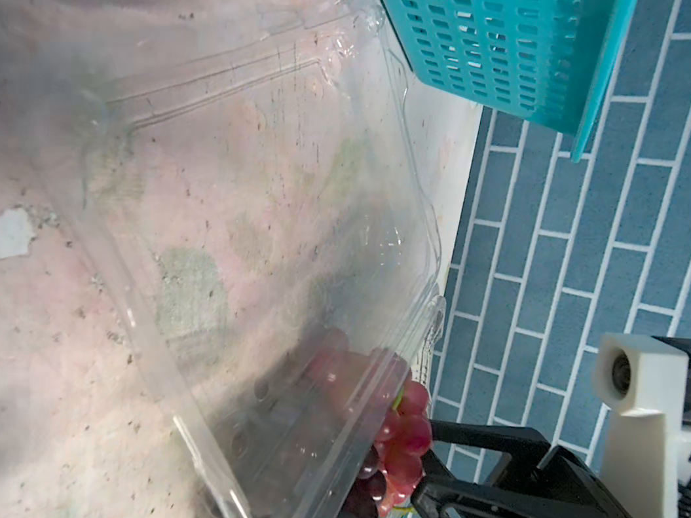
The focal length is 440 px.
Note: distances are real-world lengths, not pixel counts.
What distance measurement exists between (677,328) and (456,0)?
52.5 centimetres

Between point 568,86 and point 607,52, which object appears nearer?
point 607,52

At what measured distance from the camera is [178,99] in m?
0.124

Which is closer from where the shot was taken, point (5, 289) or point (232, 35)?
point (5, 289)

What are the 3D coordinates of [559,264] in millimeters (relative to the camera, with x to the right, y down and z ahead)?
(275, 10, 599)

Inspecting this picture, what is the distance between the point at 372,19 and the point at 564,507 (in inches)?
9.17

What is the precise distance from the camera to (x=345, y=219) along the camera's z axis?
0.247 m

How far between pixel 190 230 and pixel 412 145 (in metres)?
0.229

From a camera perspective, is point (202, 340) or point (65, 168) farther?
point (202, 340)

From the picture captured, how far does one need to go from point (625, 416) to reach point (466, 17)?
0.177 metres

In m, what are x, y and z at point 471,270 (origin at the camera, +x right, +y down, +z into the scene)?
(0.176, 0.018, 0.644)

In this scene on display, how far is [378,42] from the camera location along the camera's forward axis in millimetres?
240

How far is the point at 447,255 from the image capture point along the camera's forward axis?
0.550 meters

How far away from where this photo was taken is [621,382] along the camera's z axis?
7.95 inches

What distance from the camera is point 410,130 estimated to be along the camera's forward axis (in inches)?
12.67

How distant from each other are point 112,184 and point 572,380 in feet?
2.061

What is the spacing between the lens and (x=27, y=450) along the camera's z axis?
100 millimetres

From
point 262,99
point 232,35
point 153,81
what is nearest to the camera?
point 153,81

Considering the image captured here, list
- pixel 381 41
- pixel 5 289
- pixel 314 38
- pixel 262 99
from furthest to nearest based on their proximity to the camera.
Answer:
pixel 381 41, pixel 314 38, pixel 262 99, pixel 5 289

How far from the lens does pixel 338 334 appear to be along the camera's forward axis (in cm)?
27.1

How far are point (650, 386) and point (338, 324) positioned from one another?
0.153m

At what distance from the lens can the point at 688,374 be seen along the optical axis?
0.608 feet

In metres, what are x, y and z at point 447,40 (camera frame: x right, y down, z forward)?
(0.049, -0.101, 0.231)
